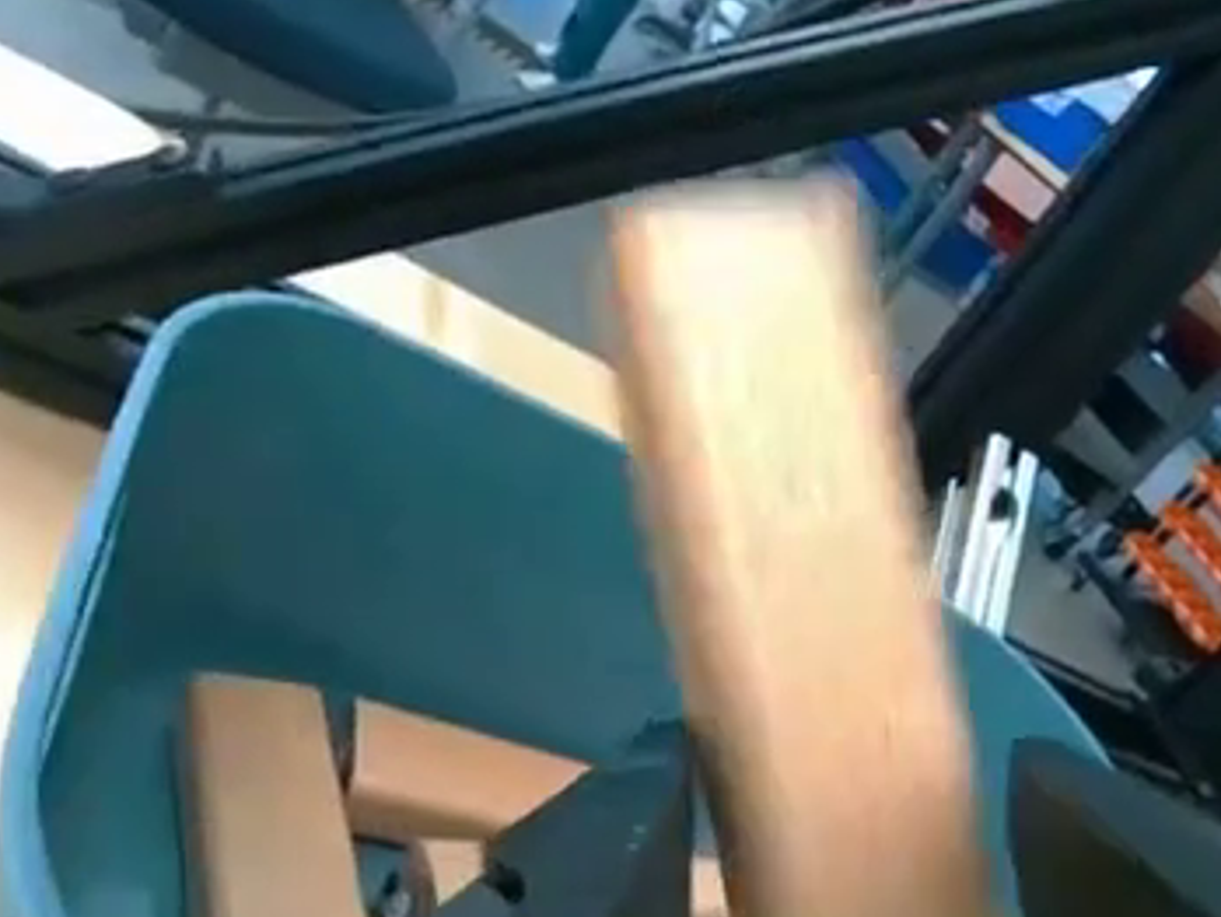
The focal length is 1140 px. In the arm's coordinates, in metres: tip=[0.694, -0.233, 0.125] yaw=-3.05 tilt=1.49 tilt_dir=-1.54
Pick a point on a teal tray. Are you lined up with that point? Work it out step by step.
Teal tray: pixel (155, 621)
Going straight down, the gripper lands at: (859, 793)
Offset right in the image: about -0.080 m
Offset up in the image: about 0.082 m
Image right, in the arm's axes = (cos(yaw), sin(yaw)) = (cos(-3.05), sin(-3.05)) = (-0.996, -0.091)
Image up, in the arm's axes = (-sin(yaw), cos(yaw)) = (0.091, -0.996)
Move = offset right * image right + offset up * image up = -0.080 * (-0.996, -0.091) + 0.082 * (0.091, -0.996) = (0.087, -0.074) m
Target = tip + move = (0.694, -0.233) + (0.087, -0.074) = (0.781, -0.307) m
Length of the move = sqrt(0.087^2 + (-0.074)^2) = 0.114 m
Lined up (within 0.02 m)? 0.114 >= 0.02, so no
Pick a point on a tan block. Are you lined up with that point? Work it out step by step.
Tan block: pixel (788, 638)
Going straight down, the gripper lands at: (859, 793)
Offset right in the image: about -0.015 m
Offset up in the image: about 0.000 m
Image right, in the arm's axes = (cos(yaw), sin(yaw)) = (cos(-3.05), sin(-3.05)) = (-0.996, -0.091)
Image up, in the arm's axes = (-sin(yaw), cos(yaw)) = (0.091, -0.996)
Move = offset right * image right + offset up * image up = -0.015 * (-0.996, -0.091) + 0.000 * (0.091, -0.996) = (0.015, 0.001) m
Target = tip + move = (0.694, -0.233) + (0.015, 0.001) = (0.709, -0.232) m
Length of the move = sqrt(0.015^2 + 0.001^2) = 0.015 m
Lined up (within 0.02 m)? 0.015 < 0.02, so yes
